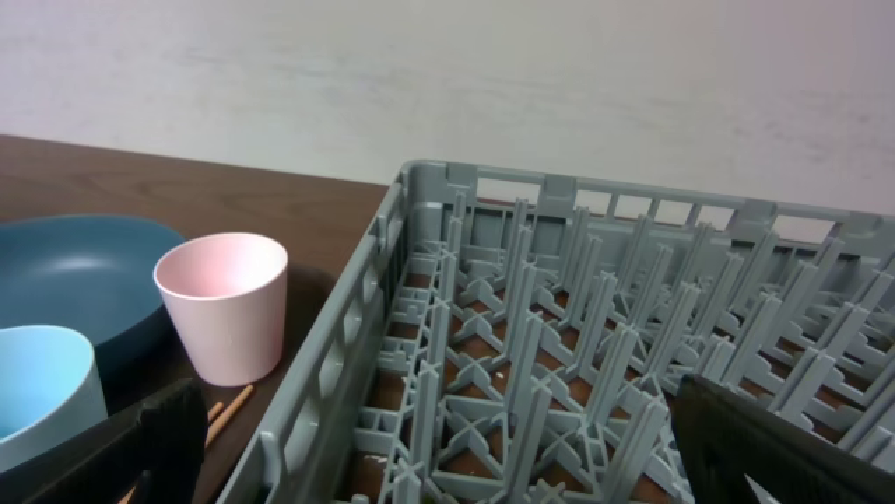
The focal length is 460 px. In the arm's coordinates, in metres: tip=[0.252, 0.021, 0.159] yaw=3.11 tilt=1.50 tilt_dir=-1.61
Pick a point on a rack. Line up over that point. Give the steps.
Rack: pixel (561, 280)
Where the gripper would land: below the image
Offset right in the image ~ 0.122 m
Offset up in the image ~ 0.310 m
Image right, in the arm's axes = (cos(yaw), sin(yaw)) = (cos(3.11), sin(3.11)) = (-1.000, 0.032)
Image up, in the arm's axes = (-sin(yaw), cos(yaw)) = (-0.032, -1.000)
Move = offset right * image right + offset up * image up = 0.122 * (-1.000, 0.032) + 0.310 * (-0.032, -1.000) = (-0.132, -0.306) m
Goal = tip + move = (0.252, 0.021) + (-0.132, -0.306) = (0.120, -0.285) m
Length of the move = sqrt((-0.132)**2 + (-0.306)**2) = 0.333 m
Lined up already (within 0.02 m)? 0.333 >= 0.02, so no
